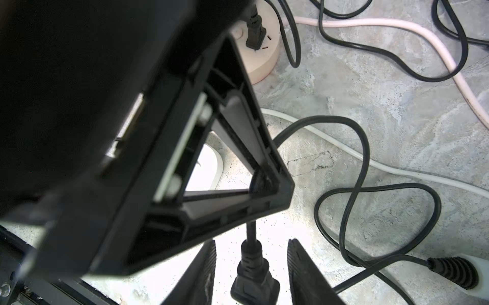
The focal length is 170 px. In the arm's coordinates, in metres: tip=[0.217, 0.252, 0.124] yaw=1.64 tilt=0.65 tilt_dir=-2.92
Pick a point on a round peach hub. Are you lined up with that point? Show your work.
Round peach hub: pixel (262, 52)
Where the gripper would land if lowered straight down: (249, 248)
Gap right in the picture ≈ 0.005 m
Gap up in the picture ≈ 0.180 m
Picture right, in the arm's axes = (cos(yaw), sin(yaw)) = (cos(1.64), sin(1.64)) = (-0.069, 0.998)
Picture up, in the arm's axes = (-sin(yaw), cos(yaw)) = (-0.998, -0.069)
Move = gap right × picture right + gap up × picture up = 0.005 × (-0.069, 0.998) + 0.180 × (-0.998, -0.069) = (-0.180, -0.007) m
New position = tip + move = (0.217, 0.252) + (-0.180, -0.007) = (0.037, 0.245) m
Distance to move = √((-0.180)² + (-0.007)²) = 0.180 m
Lined up (within 0.02 m)? 0.180 ≥ 0.02, so no
